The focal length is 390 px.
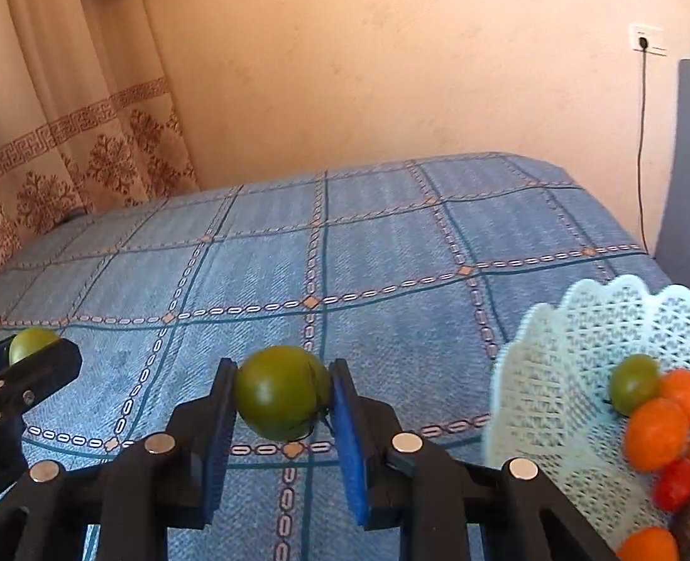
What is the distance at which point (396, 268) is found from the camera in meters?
0.32

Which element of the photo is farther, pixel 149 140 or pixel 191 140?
pixel 191 140

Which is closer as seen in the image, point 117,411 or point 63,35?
point 117,411

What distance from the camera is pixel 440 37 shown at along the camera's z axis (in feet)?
2.89

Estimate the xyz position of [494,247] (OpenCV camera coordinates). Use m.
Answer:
(0.130, -0.028, 0.317)

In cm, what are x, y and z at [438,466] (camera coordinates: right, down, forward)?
(2.1, 3.9, 7.4)

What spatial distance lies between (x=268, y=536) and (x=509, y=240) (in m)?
0.29

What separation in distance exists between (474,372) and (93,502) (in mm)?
218

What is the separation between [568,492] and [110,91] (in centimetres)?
91.9

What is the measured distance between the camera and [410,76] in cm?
95.3

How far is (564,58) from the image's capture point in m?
0.87

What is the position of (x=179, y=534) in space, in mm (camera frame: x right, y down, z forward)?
(-83, 140, 163)

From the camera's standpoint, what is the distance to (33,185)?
0.53 metres

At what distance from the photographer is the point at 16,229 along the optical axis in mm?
497

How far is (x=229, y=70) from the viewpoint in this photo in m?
0.95

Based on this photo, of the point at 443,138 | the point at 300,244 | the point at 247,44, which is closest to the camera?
the point at 300,244

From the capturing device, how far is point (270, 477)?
0.634ft

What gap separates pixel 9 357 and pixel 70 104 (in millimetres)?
740

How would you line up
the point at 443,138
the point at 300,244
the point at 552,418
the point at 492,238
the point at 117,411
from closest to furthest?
the point at 552,418 → the point at 117,411 → the point at 492,238 → the point at 300,244 → the point at 443,138

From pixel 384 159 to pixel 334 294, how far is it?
34.58 inches

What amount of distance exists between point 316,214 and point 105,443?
0.32 m

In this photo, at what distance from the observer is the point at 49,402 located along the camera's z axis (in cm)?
23.3

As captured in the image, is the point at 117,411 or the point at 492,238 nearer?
the point at 117,411
